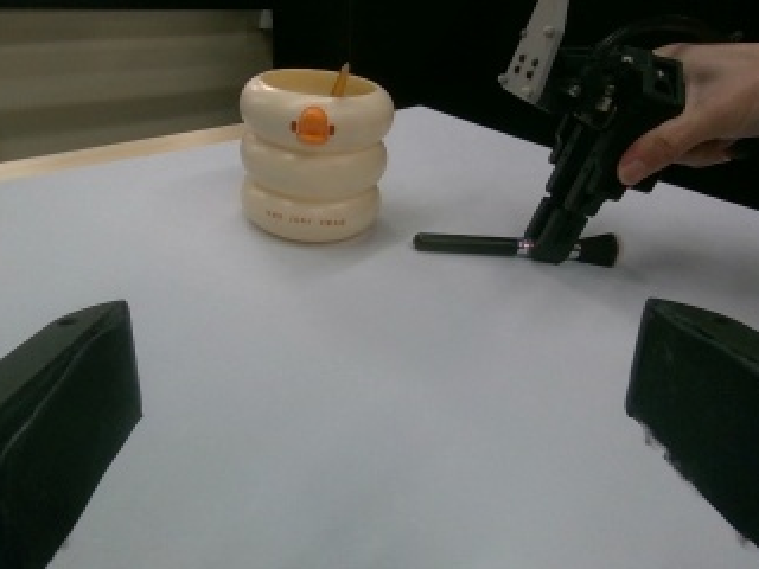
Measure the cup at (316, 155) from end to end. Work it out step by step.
Physical size ≈ 9.7 cm
Edge pixels: (240, 155), (385, 155)
Size in pixels = 385 - 240 = 145 px
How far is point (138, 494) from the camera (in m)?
0.189
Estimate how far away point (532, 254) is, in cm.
36.2
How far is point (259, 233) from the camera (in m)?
0.365
